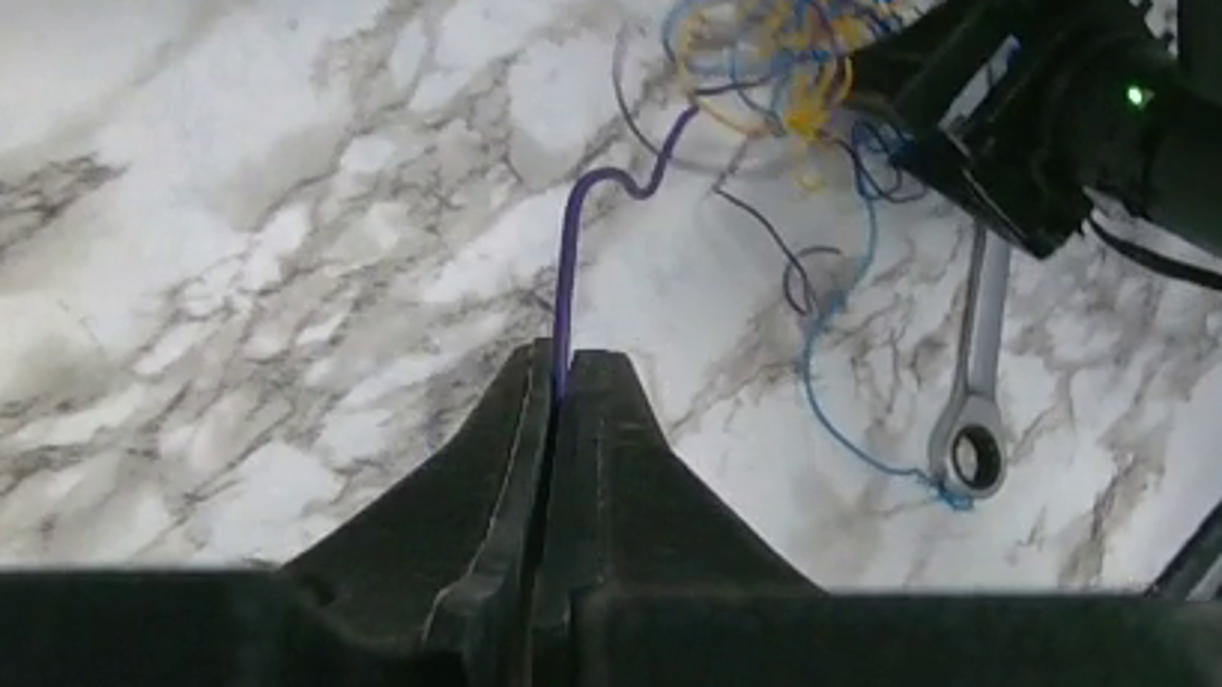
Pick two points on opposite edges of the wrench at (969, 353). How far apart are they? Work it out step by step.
True size ≈ 12.0 cm
Edges: (967, 497), (971, 240)
Apparent size = sqrt((971 - 967)^2 + (497 - 240)^2) = 257 px
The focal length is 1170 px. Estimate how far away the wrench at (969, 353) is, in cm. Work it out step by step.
Depth = focal length * true size / apparent size = 1170 * 12.0 / 257 = 54.6 cm
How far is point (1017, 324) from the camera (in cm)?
55.3
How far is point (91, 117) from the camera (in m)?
0.379
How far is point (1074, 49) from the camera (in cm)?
41.6
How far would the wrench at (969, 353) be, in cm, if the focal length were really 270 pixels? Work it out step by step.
Depth = focal length * true size / apparent size = 270 * 12.0 / 257 = 12.6 cm
